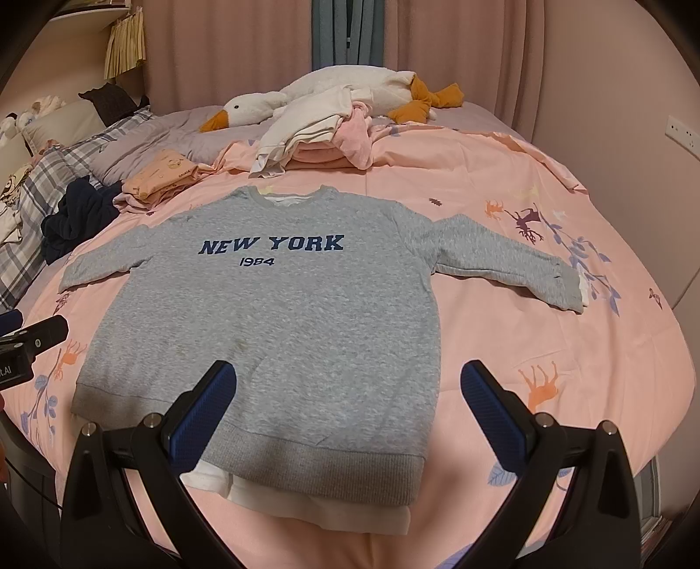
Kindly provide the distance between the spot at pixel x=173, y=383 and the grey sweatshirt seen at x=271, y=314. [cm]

12.8 centimetres

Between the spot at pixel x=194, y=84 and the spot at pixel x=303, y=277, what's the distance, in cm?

151.6 centimetres

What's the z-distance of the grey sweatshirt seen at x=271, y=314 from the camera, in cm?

27.2 centimetres

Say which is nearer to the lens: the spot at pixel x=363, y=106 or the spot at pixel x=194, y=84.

The spot at pixel x=363, y=106

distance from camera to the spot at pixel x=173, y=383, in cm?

20.8 centimetres

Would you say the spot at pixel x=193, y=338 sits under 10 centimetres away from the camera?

No

